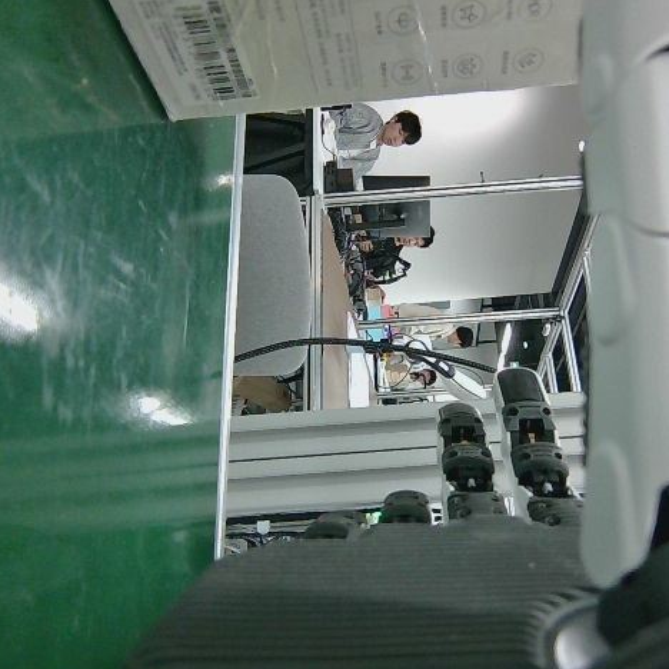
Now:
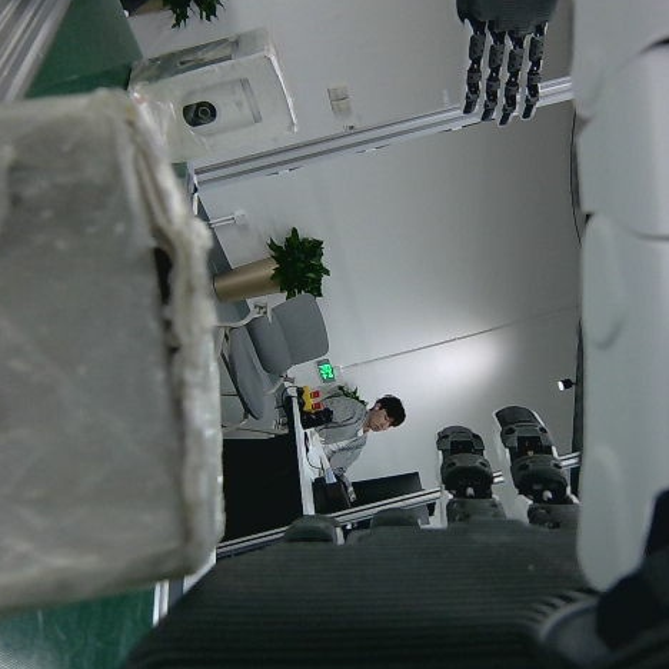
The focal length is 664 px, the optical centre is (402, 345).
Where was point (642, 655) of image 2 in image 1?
on the gripper
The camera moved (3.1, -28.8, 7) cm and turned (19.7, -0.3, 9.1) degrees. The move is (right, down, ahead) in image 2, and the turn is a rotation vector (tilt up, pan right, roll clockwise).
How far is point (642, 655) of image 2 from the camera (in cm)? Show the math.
Match in image 1: it moves with the camera, so can't triangulate
Depth ~ 11.0 cm
